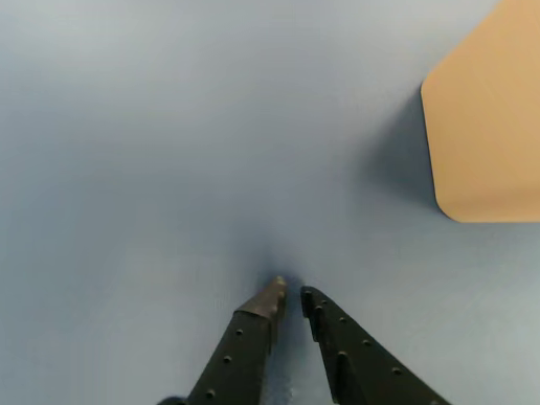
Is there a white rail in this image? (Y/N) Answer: N
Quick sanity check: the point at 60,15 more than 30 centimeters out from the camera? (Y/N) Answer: N
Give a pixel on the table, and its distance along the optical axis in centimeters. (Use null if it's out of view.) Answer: 113,129, 12.6 centimeters
